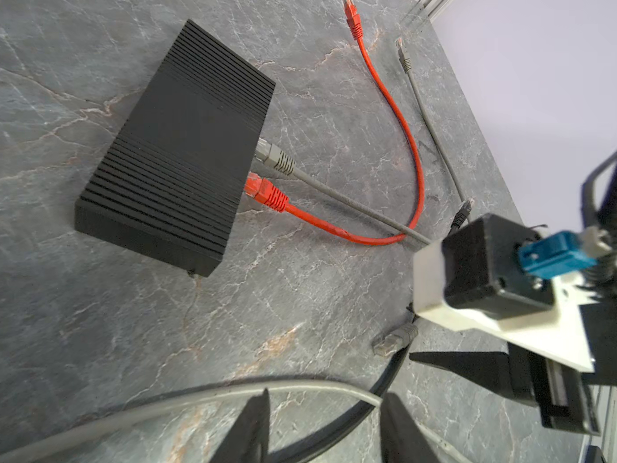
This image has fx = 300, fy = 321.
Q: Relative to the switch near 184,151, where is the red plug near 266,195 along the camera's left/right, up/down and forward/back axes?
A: 3.8 cm to the right, 1.7 cm down, 3.5 cm forward
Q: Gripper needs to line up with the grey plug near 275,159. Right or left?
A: Left
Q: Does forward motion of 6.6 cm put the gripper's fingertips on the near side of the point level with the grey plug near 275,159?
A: Yes
